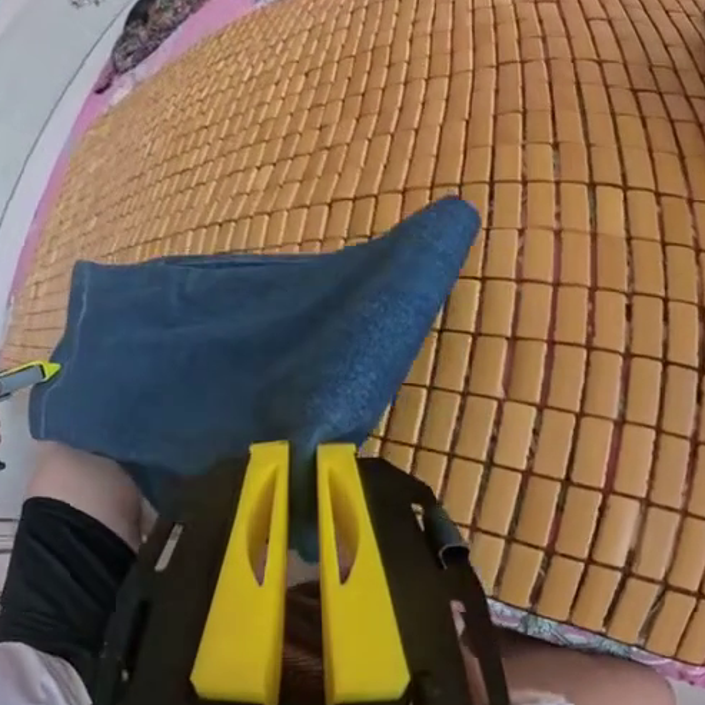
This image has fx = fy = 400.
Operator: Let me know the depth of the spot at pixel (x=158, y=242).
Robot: Roughly 45.1 cm.
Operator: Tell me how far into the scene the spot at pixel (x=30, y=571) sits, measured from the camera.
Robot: Maybe 29.1 cm.
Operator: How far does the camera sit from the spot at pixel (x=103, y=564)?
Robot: The spot at pixel (x=103, y=564) sits about 33.4 cm away.
